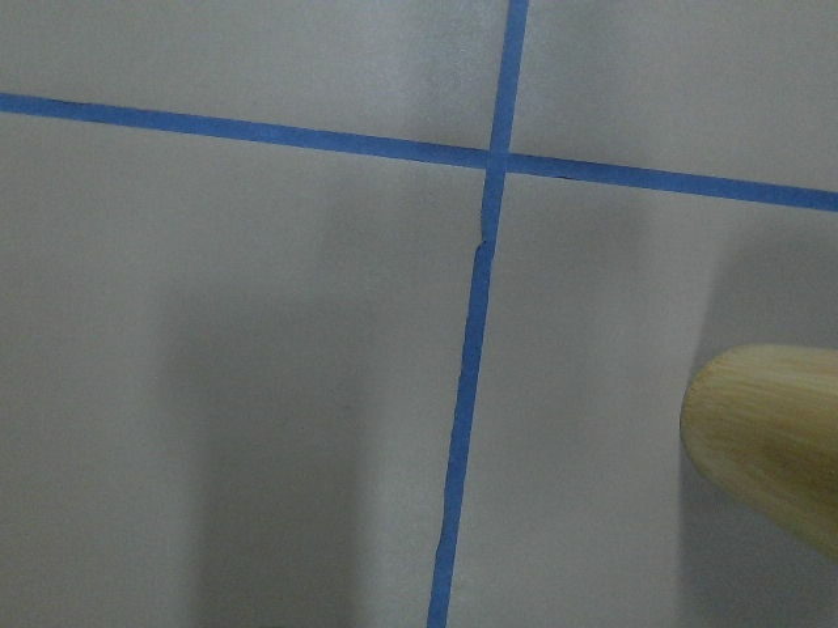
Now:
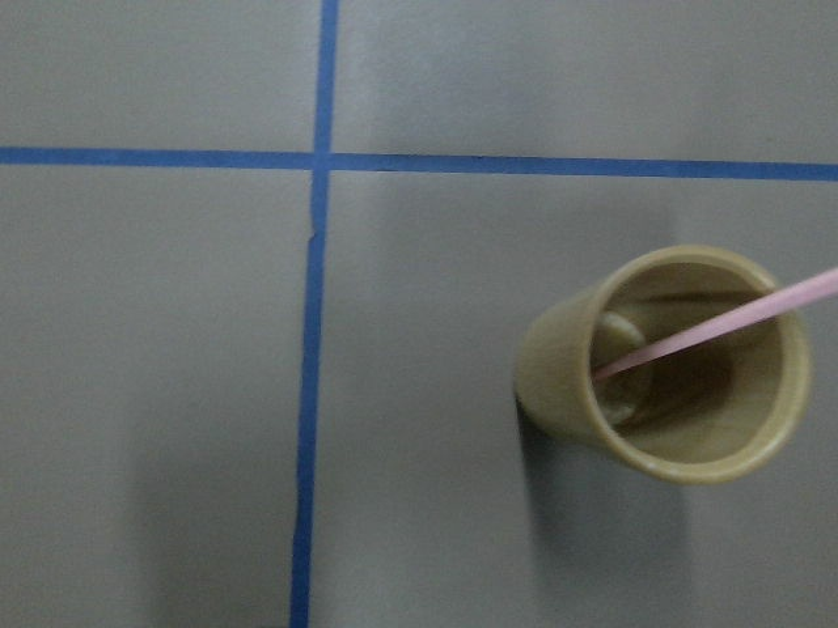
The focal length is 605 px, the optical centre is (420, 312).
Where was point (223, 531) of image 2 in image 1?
[365, 538]
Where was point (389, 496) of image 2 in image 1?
[535, 522]
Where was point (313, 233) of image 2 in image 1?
[482, 241]
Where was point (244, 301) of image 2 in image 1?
[403, 306]
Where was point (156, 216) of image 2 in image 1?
[317, 205]
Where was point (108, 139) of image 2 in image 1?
[269, 113]
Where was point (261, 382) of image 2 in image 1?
[414, 393]
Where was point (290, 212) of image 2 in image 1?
[459, 215]
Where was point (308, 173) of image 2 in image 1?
[482, 172]
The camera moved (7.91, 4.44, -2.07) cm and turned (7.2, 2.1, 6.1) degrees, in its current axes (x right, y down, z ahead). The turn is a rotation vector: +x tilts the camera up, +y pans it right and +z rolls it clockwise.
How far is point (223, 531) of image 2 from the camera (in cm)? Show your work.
Same point in image 1: (365, 538)
Lens distortion: small
Corrected for the turn = (365, 538) rotated by (-7.2, -2.1, -6.1) degrees = (369, 636)
Disparity in x = 369 − 223 = 146 px
Pixels from centre = 369 − 420 = -51 px
Depth = (focal length × move right − pixels from centre × move ahead) ÷ disparity = (605 × 7.91 − (-51) × (-2.07)) ÷ 146 = (4785.55 − 105.57) ÷ 146 = 4679.98 ÷ 146 = 32.1 cm
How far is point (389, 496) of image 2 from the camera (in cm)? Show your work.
Same point in image 1: (535, 522)
Lens distortion: small
Corrected for the turn = (535, 522) rotated by (-7.2, -2.1, -6.1) degrees = (544, 596)
Disparity in x = 544 − 389 = 155 px
Pixels from centre = 544 − 420 = 124 px
Depth = (focal length × move right − pixels from centre × move ahead) ÷ disparity = (605 × 7.91 − 124 × (-2.07)) ÷ 155 = (4785.55 − (-256.68)) ÷ 155 = 5042.23 ÷ 155 = 32.5 cm
